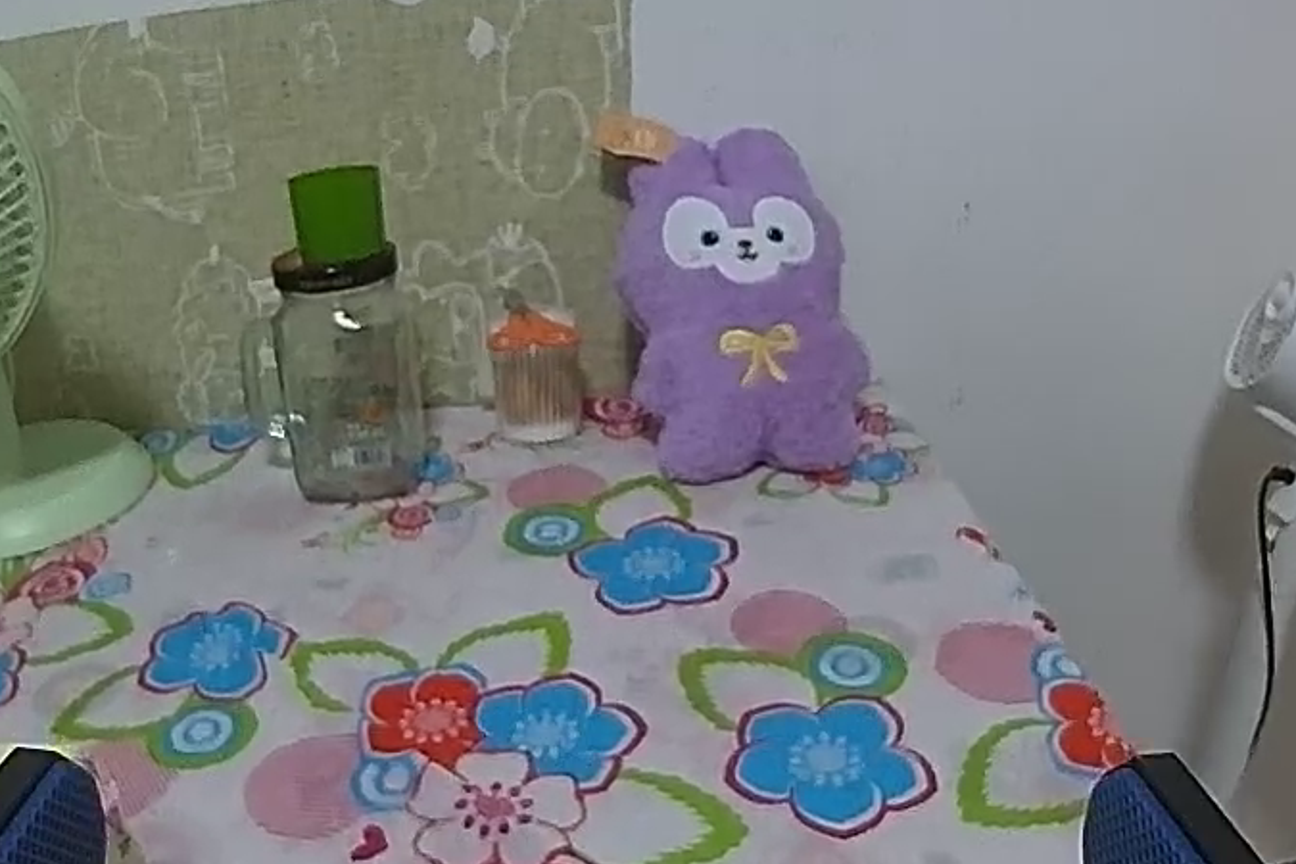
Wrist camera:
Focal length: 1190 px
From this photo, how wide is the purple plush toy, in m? Approx. 0.121 m
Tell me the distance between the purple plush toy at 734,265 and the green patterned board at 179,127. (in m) Approx. 0.373 m
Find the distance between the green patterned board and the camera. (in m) Approx. 0.731 m
